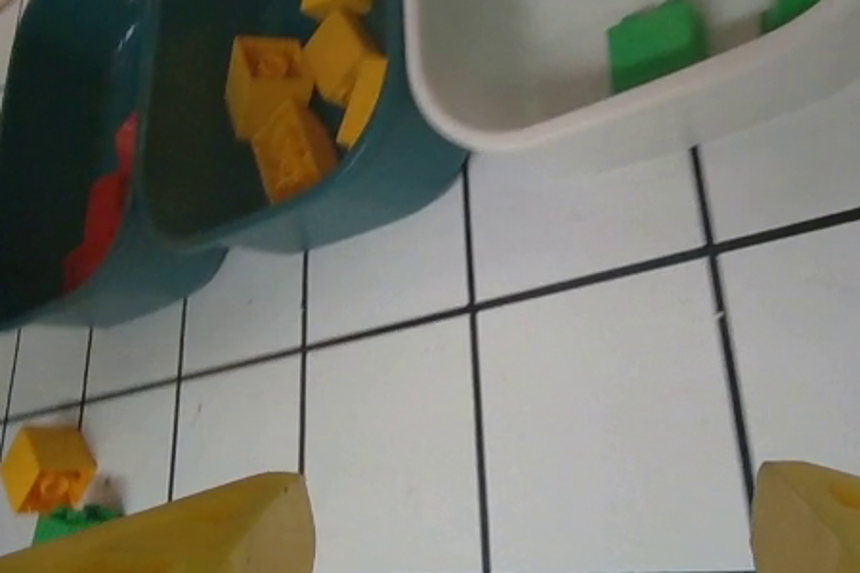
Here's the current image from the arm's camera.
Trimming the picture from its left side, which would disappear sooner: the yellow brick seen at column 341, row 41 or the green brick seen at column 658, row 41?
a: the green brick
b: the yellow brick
b
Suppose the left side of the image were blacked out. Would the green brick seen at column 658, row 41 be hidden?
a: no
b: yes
a
